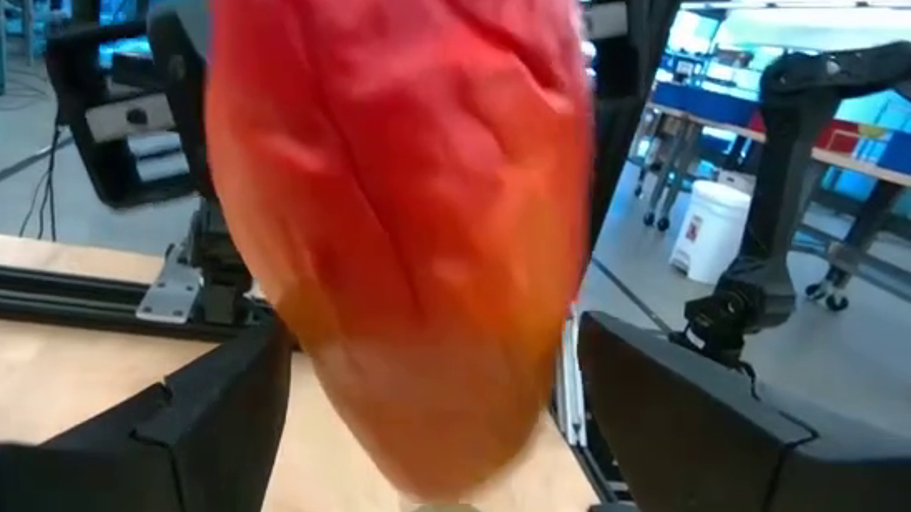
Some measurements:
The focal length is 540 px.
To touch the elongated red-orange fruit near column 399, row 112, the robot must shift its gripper one centimetre to the left, five centimetres up and three centimetres back.
